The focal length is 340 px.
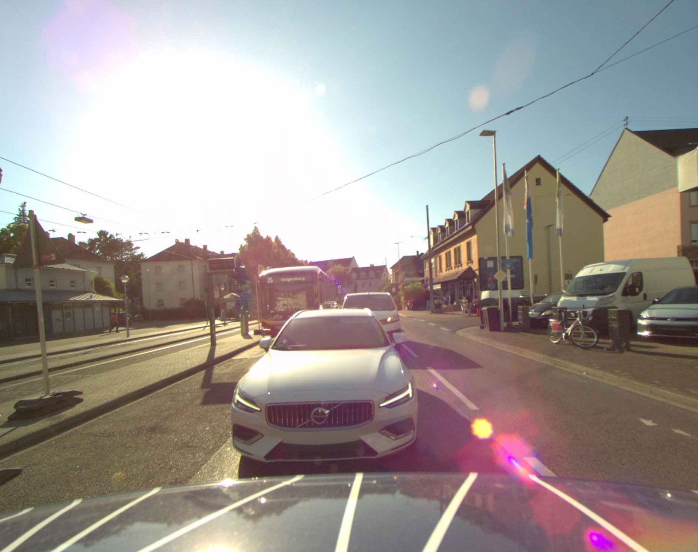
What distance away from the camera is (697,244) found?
28.6m

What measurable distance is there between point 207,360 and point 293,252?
70.5 meters

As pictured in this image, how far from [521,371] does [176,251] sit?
213 ft

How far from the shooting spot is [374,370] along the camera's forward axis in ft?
11.9

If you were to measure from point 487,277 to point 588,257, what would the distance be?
355 inches

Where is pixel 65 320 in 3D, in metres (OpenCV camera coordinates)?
(-22.30, 3.57, 27.09)

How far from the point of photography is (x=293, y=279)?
14318 millimetres

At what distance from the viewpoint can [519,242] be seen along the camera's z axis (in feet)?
94.3

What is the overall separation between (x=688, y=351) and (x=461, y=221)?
27.2 m

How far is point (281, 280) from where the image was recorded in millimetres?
14366

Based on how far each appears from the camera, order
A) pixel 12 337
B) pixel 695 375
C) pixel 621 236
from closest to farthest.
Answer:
pixel 695 375 < pixel 12 337 < pixel 621 236

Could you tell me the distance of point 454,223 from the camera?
37.2 metres

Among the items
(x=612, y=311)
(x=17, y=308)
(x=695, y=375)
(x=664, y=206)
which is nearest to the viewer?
(x=695, y=375)

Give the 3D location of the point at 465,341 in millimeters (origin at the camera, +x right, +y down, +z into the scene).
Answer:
(4496, 2554, 12630)

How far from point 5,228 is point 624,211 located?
74075 mm

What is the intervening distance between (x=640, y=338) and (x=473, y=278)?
21239 millimetres

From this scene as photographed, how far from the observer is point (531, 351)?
361 inches

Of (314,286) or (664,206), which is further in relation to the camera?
(664,206)

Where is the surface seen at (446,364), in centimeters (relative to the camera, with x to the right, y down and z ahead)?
(252, 228, 843)

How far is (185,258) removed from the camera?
60.1m

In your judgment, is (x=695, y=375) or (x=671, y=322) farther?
(x=671, y=322)

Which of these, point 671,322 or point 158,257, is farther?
point 158,257

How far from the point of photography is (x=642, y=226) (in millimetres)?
32605
